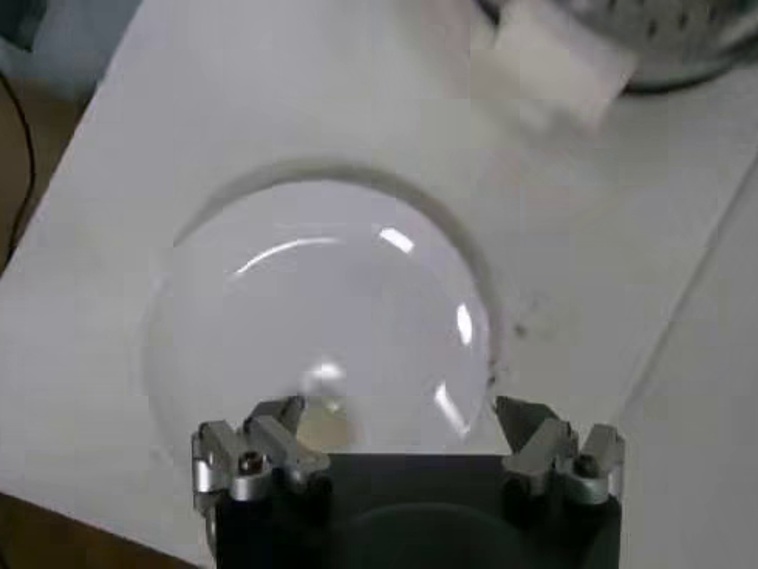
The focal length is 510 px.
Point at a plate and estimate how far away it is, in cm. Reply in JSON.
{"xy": [317, 299], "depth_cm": 46.6}
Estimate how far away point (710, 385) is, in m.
0.538
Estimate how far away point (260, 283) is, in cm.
45.6
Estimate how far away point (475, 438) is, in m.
0.509
